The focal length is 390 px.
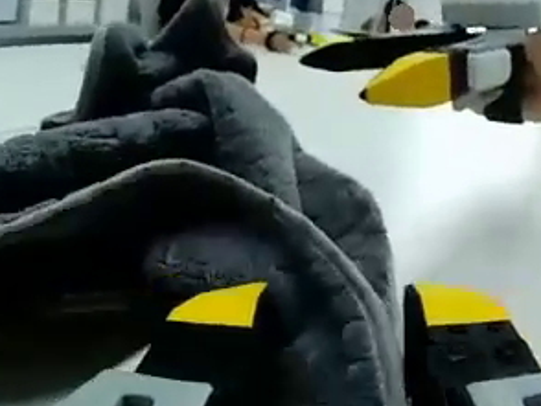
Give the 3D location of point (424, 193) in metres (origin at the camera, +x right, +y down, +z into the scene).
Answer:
(0.128, -0.005, 0.312)

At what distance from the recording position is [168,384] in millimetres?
76

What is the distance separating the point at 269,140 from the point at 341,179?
0.052 metres

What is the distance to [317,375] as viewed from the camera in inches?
4.50

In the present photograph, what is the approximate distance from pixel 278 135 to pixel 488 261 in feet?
0.508

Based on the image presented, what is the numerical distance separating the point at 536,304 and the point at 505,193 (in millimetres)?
178

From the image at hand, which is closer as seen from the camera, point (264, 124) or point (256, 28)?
point (264, 124)

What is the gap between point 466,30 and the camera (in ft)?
0.833

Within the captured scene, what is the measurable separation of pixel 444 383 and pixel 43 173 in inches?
5.79

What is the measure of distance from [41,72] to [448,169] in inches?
24.25

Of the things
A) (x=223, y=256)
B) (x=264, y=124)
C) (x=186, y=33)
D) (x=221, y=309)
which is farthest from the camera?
(x=186, y=33)

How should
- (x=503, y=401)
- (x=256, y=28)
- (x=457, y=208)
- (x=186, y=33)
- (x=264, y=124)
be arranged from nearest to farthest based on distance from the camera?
(x=503, y=401)
(x=264, y=124)
(x=186, y=33)
(x=457, y=208)
(x=256, y=28)

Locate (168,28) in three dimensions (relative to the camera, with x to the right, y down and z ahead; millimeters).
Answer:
(-75, -116, 245)

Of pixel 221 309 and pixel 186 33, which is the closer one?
pixel 221 309

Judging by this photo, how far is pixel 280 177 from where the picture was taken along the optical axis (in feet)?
0.618

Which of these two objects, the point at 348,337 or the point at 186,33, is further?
the point at 186,33

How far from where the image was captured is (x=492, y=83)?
18.7 centimetres

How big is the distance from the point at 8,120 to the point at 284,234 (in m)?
0.350

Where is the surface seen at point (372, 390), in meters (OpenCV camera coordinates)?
(0.026, 0.055, 0.100)

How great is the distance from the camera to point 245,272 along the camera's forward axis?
139 mm

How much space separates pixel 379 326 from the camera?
11.0cm

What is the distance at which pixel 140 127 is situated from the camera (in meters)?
0.170

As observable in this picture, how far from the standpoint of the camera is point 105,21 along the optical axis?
2.145 m
